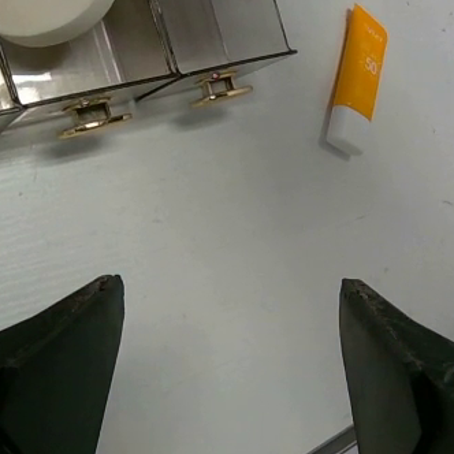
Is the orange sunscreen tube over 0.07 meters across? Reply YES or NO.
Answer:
NO.
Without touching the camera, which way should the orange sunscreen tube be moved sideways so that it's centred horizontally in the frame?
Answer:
Left.
